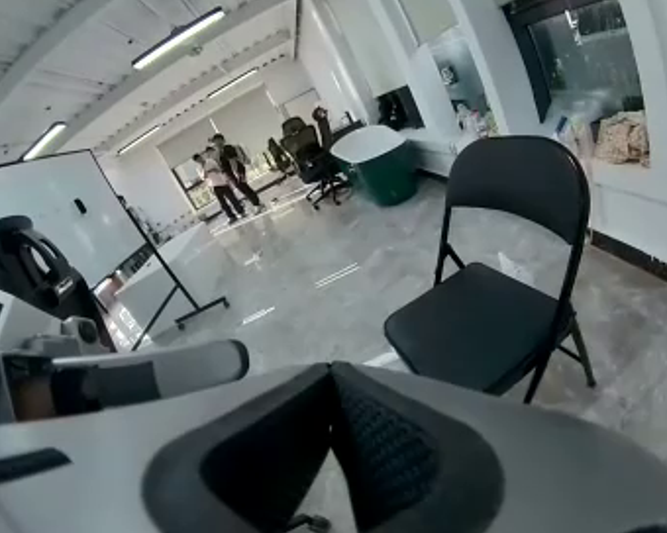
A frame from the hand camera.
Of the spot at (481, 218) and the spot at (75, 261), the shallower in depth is the spot at (75, 261).
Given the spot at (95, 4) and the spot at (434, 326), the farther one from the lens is the spot at (95, 4).
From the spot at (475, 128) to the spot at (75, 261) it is 262 centimeters.
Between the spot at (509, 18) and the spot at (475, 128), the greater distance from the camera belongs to the spot at (475, 128).
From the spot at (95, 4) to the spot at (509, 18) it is 292 centimeters.
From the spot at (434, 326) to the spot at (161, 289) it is 249 centimeters.
